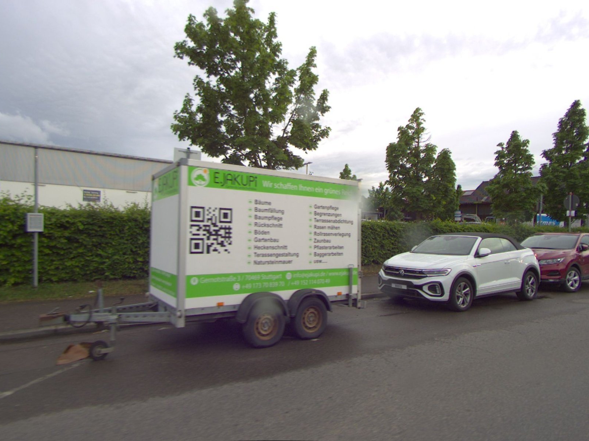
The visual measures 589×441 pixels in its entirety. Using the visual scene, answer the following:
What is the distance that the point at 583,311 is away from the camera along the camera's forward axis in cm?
721

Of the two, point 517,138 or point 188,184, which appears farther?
point 517,138

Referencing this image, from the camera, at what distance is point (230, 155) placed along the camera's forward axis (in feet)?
37.0

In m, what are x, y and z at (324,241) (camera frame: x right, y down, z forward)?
(0.46, 0.32, 5.59)

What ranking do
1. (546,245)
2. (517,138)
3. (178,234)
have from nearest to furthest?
(178,234), (546,245), (517,138)

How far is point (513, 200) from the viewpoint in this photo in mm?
17880

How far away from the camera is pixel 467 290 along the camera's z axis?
24.5 feet

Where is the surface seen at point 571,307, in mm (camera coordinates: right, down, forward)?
(5506, 1679, 7507)

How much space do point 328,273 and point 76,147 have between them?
40.4 m

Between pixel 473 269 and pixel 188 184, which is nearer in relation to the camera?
pixel 188 184

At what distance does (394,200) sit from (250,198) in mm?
10458

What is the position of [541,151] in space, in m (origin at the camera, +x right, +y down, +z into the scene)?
(14.77, -3.97, 22.57)

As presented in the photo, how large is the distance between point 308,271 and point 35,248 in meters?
5.85

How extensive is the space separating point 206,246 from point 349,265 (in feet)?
8.00

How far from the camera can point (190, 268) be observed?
4338mm

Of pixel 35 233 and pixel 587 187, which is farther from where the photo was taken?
pixel 587 187

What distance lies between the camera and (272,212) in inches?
199

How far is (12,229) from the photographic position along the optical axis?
7037mm

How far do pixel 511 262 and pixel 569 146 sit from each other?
17745 millimetres

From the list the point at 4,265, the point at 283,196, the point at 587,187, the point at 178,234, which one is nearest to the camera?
the point at 178,234

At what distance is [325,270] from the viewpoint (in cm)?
556

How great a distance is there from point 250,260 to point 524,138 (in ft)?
58.2

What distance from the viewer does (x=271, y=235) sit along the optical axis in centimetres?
505
